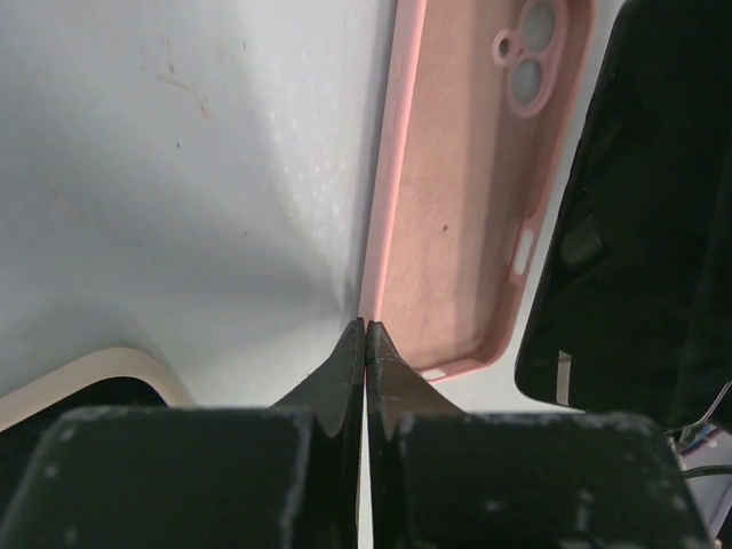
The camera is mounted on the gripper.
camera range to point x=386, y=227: 15.0 centimetres
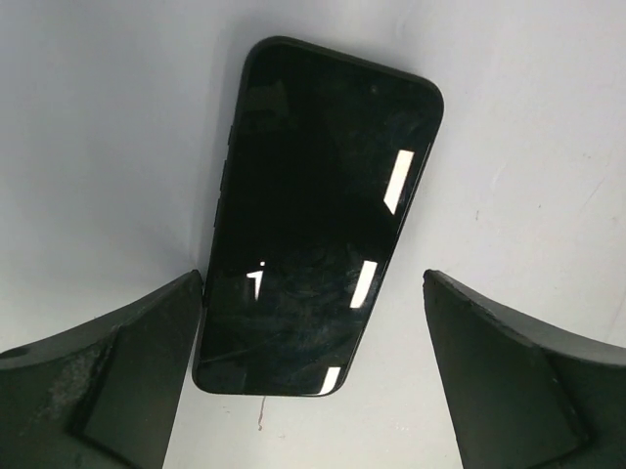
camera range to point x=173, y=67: 11.9 centimetres
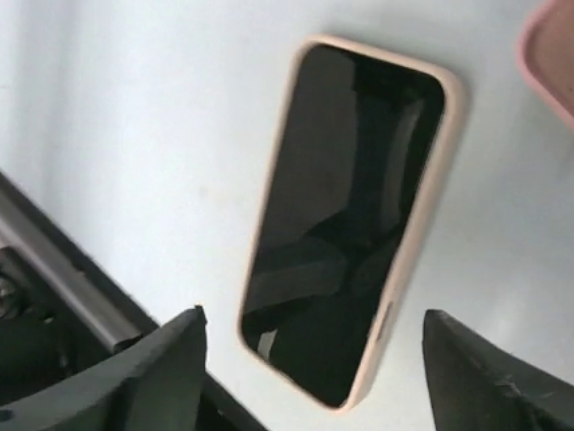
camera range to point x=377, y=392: 22.1 centimetres
